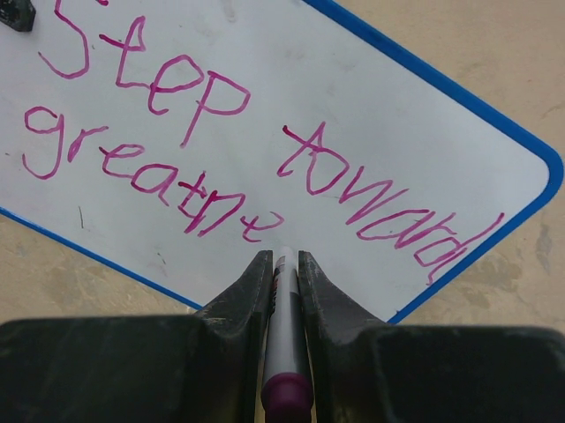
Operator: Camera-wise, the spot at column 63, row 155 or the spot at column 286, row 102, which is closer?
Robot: the spot at column 286, row 102
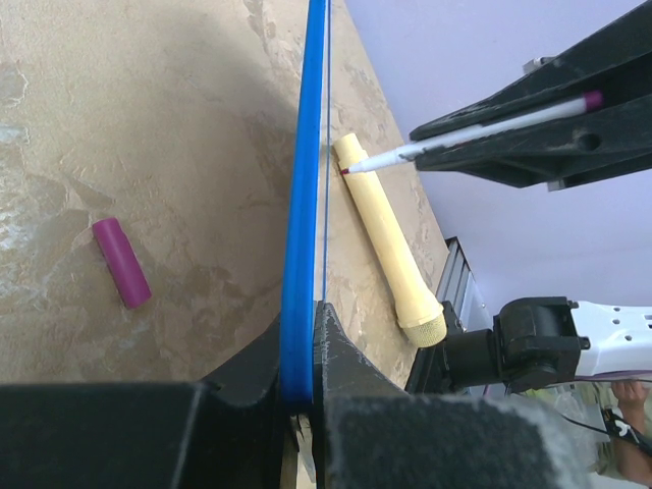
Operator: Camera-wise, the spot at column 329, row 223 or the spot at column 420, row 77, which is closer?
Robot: the spot at column 329, row 223
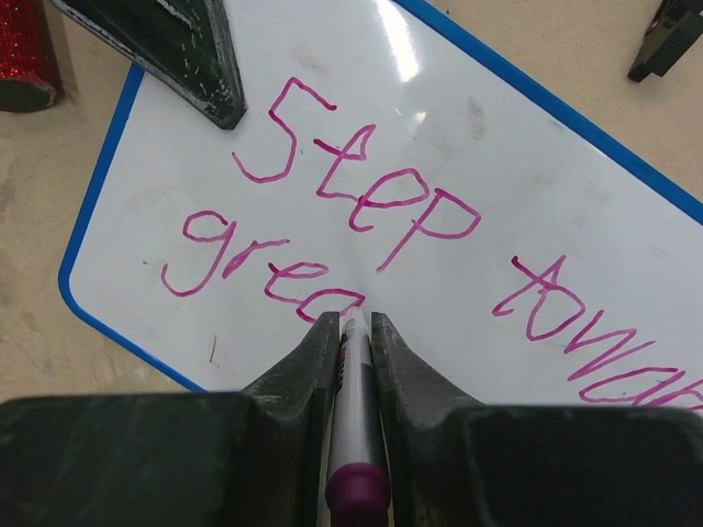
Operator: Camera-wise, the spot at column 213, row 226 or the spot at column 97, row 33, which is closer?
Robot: the spot at column 97, row 33
